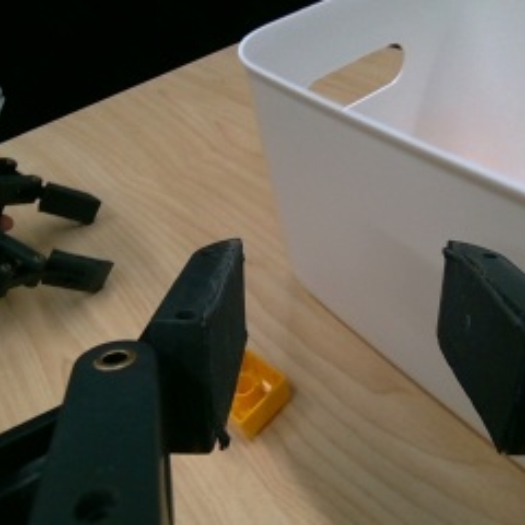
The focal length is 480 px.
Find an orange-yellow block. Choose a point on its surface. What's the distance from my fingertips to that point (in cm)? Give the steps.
Where the fingertips would meet: pixel (342, 290), depth ≈ 11.2 cm
Orange-yellow block: pixel (267, 392), depth ≈ 24.0 cm
Forward = object depth − fingertip depth = 24.0 − 11.2 = 12.8 cm
Right of the fingertips ≈ -2.7 cm
Down from the fingertips ≈ 5.9 cm
Distance = √(forward² + right² + down²) = √(12.8² + (-2.7)² + 5.9²) = 14.4 cm
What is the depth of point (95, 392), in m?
0.063
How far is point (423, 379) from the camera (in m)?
0.229
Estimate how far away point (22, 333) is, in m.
0.304
